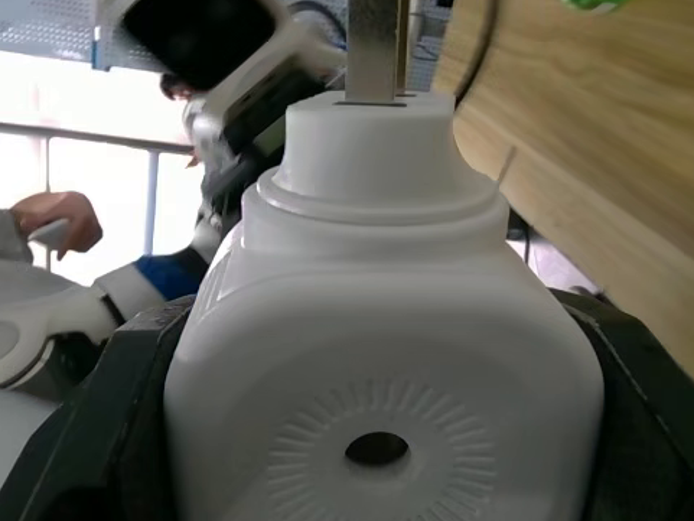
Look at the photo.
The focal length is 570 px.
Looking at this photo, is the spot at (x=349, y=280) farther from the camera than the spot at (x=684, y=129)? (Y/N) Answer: N
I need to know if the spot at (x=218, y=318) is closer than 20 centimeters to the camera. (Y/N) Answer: Y
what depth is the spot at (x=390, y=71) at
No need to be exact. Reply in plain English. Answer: It's about 7 centimeters away.
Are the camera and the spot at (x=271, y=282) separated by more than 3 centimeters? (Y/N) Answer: Y
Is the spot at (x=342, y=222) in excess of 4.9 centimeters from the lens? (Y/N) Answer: Y
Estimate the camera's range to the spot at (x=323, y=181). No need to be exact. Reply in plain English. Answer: Depth: 7 centimeters.
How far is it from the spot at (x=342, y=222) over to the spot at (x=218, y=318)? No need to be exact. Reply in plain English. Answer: 2 centimeters
